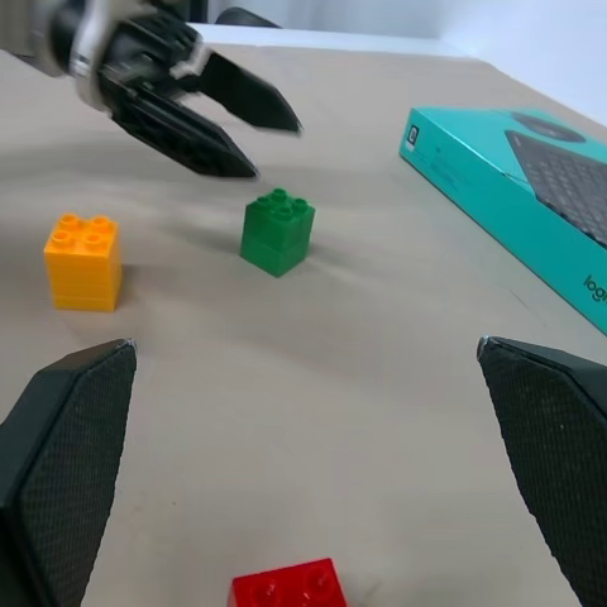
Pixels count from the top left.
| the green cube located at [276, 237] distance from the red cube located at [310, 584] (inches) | 7.5 |
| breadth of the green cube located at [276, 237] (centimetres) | 4.3 |
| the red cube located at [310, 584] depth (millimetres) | 148 |
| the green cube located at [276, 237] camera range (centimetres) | 29.2 |
